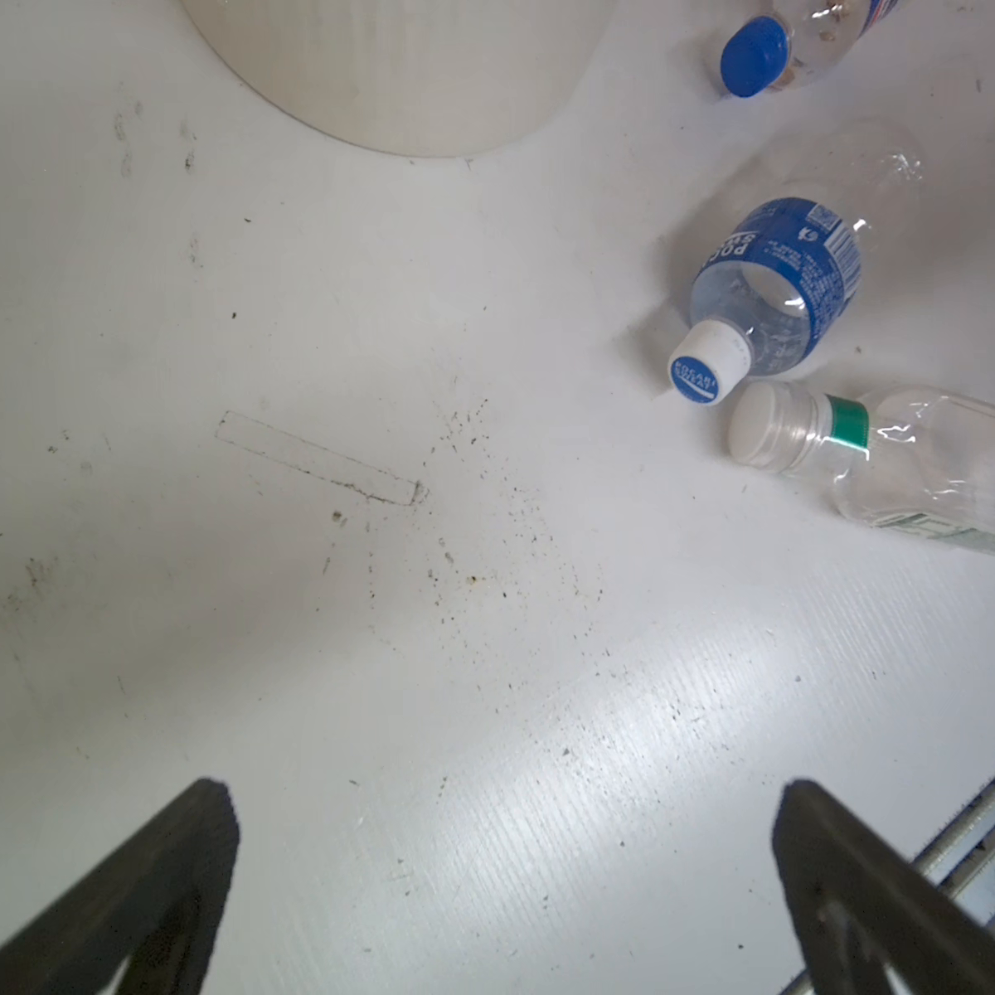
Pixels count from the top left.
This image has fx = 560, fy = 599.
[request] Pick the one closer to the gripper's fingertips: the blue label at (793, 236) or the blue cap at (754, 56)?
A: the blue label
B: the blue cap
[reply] A: the blue label
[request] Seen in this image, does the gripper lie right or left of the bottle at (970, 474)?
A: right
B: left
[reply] B: left
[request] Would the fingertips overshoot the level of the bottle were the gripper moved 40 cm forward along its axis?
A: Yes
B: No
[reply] A: Yes
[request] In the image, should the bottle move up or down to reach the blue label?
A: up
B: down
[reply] A: up
